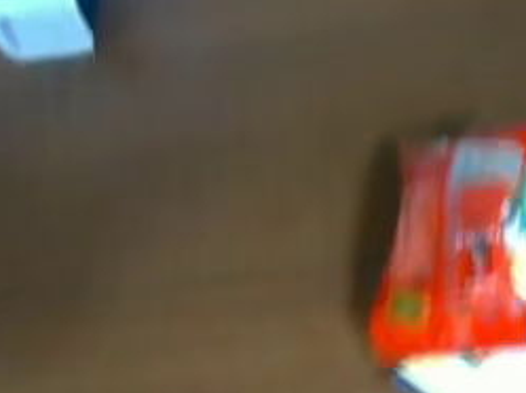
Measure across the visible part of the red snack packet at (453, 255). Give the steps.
Actual span ≈ 13.6 cm
Opposite edges: (447, 351), (462, 138)
Span in the image = √((462 - 447)² + (351 - 138)²) = 214 px
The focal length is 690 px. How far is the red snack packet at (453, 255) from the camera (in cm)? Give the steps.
Depth = focal length × actual span / span in the image = 690 × 13.6 / 214 = 43.9 cm
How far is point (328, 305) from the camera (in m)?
0.50
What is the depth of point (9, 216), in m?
0.56
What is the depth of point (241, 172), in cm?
55.4
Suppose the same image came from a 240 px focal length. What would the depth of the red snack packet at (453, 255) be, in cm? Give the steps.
Depth = focal length × actual span / span in the image = 240 × 13.6 / 214 = 15.3 cm
